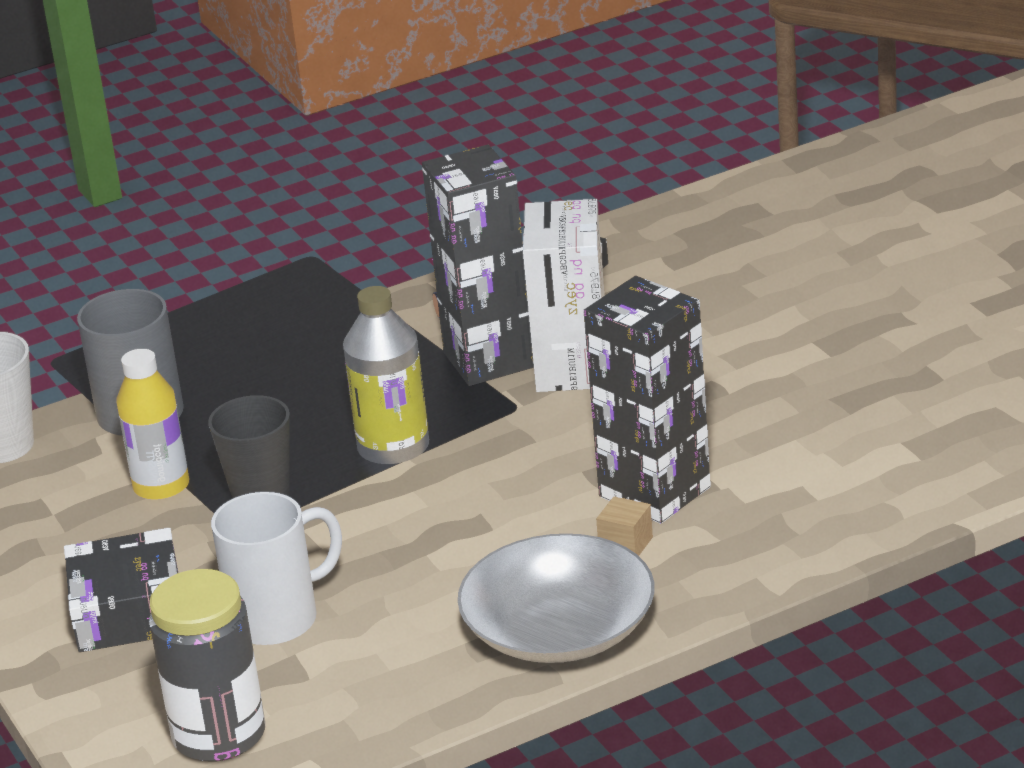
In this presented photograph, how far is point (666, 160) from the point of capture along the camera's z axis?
188.28 inches

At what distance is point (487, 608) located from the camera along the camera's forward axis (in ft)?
8.135

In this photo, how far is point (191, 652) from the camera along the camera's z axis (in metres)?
2.296

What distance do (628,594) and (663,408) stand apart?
0.168 metres

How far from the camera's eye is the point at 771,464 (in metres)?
2.648

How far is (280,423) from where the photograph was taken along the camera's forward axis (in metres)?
2.648

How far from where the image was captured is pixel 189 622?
2.285 m

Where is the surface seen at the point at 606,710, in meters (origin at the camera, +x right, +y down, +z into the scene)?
(0.116, 0.402, 3.617)

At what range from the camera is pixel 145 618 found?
8.179 ft

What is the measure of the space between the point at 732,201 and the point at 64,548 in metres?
0.864

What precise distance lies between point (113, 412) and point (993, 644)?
4.452 ft

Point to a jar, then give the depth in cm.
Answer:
(206, 665), 230.4 cm

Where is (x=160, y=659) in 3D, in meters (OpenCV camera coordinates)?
(-0.278, 0.218, 2.320)

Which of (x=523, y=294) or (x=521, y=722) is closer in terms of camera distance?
(x=521, y=722)

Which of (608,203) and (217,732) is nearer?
(217,732)

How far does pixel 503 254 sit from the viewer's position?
8.989 ft

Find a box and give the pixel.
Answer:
(648, 396)

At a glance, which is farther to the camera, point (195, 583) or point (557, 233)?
point (557, 233)

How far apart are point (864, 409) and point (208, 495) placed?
60.8 centimetres
